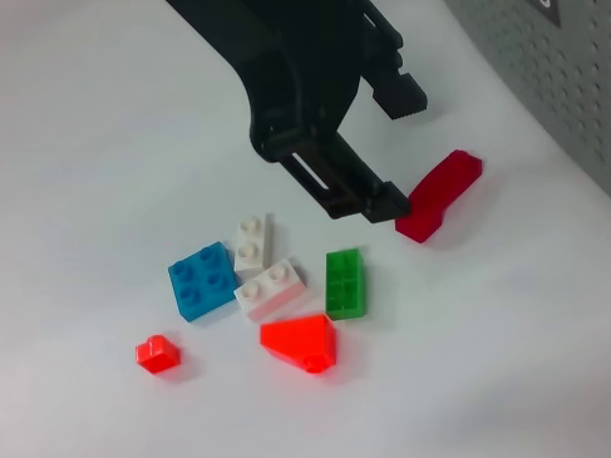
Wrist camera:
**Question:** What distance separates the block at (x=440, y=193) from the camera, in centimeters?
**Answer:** ~35.3 centimeters

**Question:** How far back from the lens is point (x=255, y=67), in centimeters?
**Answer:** ~26.1 centimeters

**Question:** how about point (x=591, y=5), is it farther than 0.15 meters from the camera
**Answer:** yes

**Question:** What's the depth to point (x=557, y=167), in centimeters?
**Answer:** ~34.9 centimeters

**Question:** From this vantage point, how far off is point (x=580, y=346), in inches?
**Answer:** ~12.0 inches

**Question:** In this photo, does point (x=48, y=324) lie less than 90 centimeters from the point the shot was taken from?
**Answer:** yes

